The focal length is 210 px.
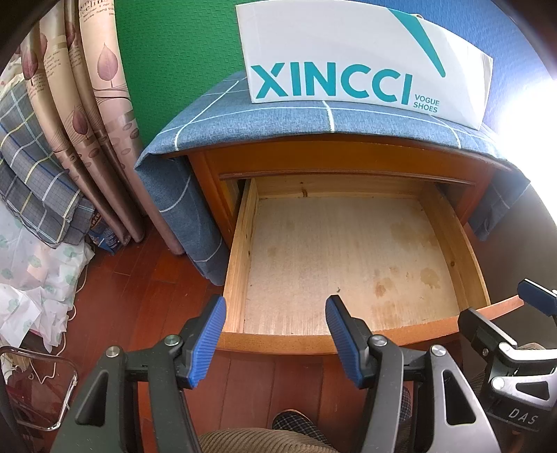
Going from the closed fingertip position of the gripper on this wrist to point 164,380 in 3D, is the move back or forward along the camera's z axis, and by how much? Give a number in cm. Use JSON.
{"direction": "back", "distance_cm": 7.9}

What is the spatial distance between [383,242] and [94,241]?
101.7 cm

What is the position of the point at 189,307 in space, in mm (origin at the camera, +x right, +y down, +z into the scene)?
(-250, 197, 570)

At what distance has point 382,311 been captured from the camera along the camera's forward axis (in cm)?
26.6

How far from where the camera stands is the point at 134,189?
450 mm

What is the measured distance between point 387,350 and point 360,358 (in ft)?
0.037

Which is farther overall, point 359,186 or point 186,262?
point 186,262

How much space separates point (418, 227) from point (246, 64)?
1.265 feet

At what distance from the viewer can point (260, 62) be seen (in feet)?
0.494

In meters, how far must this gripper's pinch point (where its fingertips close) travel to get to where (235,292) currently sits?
0.138

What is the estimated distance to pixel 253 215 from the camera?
0.369m

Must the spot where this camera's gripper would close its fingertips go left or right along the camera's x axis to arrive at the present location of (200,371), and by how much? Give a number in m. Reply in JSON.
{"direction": "left", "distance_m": 0.029}

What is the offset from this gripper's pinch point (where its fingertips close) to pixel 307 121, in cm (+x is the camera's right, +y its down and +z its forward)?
(2.4, -12.4, 1.2)

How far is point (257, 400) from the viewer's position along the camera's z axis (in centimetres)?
40.4

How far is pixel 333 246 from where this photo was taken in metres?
0.341

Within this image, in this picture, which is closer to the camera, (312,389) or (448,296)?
(448,296)

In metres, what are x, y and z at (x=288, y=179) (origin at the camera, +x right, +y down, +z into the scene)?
(0.024, -0.111, 0.383)

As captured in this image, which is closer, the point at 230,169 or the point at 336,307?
the point at 336,307

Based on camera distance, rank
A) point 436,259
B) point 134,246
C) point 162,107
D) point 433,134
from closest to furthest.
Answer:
point 433,134 < point 436,259 < point 162,107 < point 134,246

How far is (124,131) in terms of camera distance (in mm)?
343

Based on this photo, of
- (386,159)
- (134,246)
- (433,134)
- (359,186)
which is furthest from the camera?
(134,246)

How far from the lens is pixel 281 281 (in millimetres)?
315

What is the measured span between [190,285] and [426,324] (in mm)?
621

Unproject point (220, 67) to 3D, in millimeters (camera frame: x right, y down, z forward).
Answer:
(-151, -477, 435)

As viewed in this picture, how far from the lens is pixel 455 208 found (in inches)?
10.92

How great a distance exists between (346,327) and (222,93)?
30.9 cm

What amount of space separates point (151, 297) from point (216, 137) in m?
0.632
